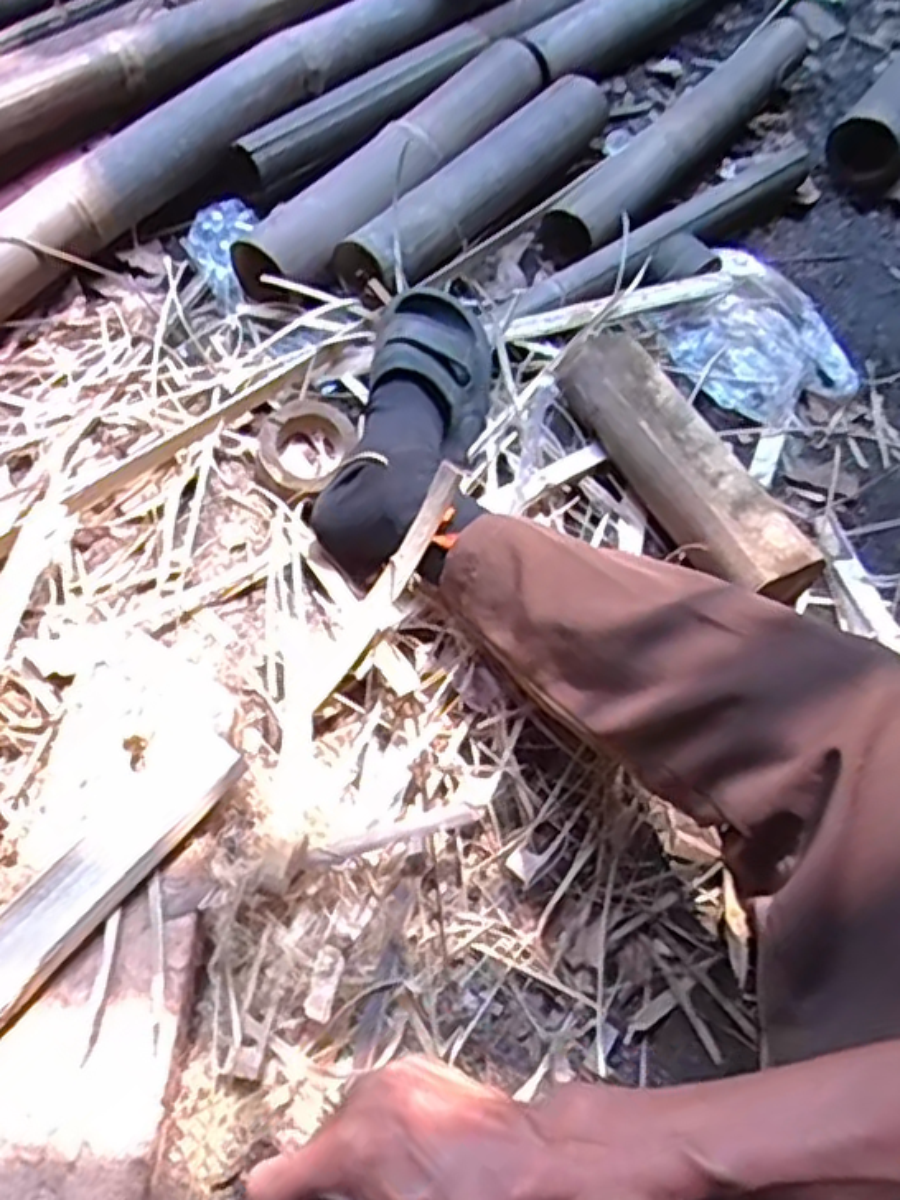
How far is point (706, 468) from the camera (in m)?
0.793
